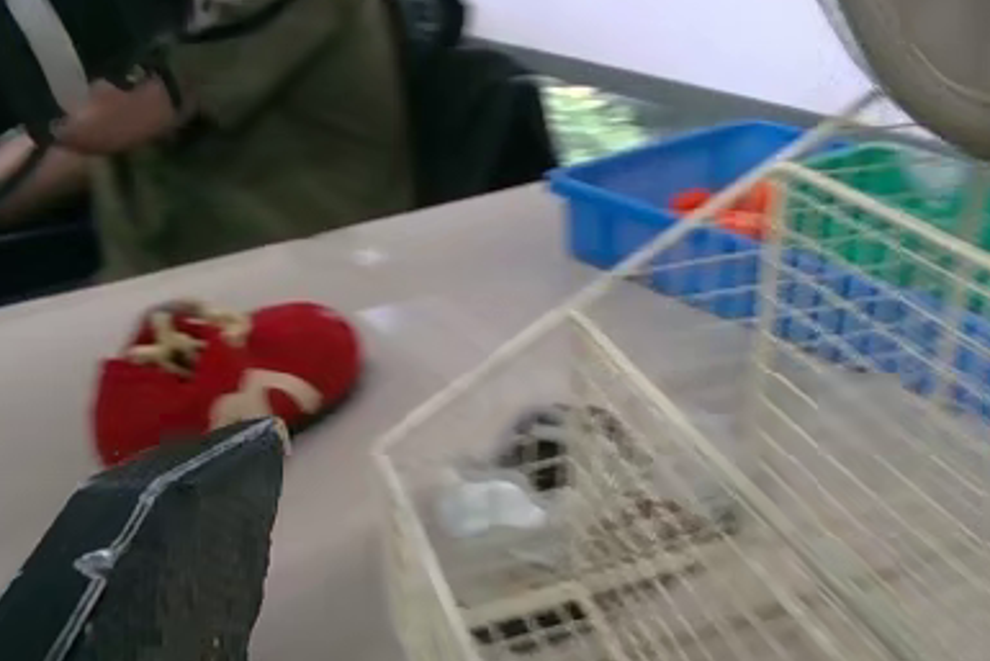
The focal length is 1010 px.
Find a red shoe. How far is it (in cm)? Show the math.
Location: (196, 371)
Edges: (99, 391), (357, 347)
Apparent span = sqrt((357 - 99)^2 + (391 - 347)^2) = 262 px
Physical span ≈ 12.4 cm
Depth = focal length * physical span / apparent span = 1010 * 12.4 / 262 = 47.8 cm
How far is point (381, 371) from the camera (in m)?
0.559
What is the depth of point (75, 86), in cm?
28.8
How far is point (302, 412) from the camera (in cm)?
50.1
